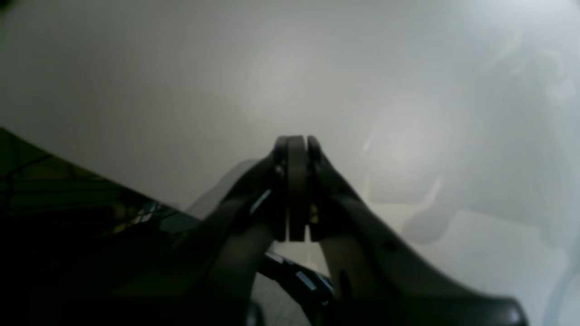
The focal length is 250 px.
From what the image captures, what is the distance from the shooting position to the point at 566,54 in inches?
6.03

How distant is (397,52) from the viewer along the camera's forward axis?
0.159 m

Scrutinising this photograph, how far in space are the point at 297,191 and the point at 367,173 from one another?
7.3cm

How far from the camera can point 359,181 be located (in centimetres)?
15.2

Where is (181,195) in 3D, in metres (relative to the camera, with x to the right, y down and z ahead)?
(-0.072, 0.019, 0.157)

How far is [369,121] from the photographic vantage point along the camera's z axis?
6.11 inches

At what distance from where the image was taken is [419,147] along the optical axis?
15.2cm

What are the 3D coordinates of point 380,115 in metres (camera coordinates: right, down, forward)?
(0.054, -0.032, 0.155)

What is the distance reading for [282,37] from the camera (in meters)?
0.165

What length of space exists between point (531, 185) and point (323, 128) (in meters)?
0.130

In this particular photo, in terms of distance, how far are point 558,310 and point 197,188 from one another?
226 mm

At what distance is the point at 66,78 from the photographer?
17.0cm

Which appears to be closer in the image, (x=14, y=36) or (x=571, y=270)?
(x=571, y=270)

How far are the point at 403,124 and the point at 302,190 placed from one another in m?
0.096

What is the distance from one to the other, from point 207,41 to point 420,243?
7.42 inches

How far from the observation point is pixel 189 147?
0.160 metres

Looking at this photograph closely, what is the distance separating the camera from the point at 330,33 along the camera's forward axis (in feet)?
0.535

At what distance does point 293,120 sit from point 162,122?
0.087 metres

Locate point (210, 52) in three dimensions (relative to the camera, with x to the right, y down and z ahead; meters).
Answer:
(-0.057, -0.077, 0.166)
